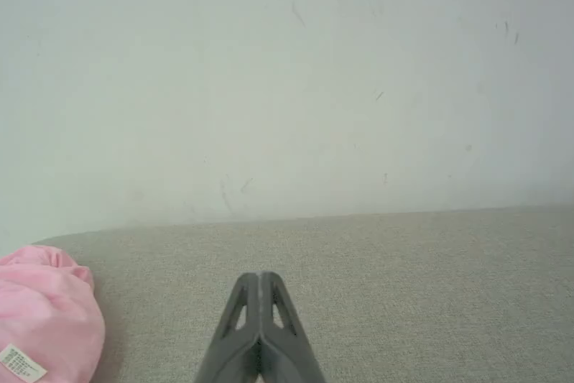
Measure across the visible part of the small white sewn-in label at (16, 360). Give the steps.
Real size ≈ 2.9 cm
Opposite edges: (2, 350), (39, 378)
Apparent size = √((39 − 2)² + (378 − 350)²) = 46 px
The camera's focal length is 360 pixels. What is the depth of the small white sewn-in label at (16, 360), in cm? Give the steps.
Depth = focal length × real size / apparent size = 360 × 2.9 / 46 = 22.7 cm
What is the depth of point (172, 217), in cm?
61.6
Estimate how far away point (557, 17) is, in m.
0.457
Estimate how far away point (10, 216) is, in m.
0.604
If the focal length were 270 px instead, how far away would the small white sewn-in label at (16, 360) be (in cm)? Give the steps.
Depth = focal length × real size / apparent size = 270 × 2.9 / 46 = 17.0 cm
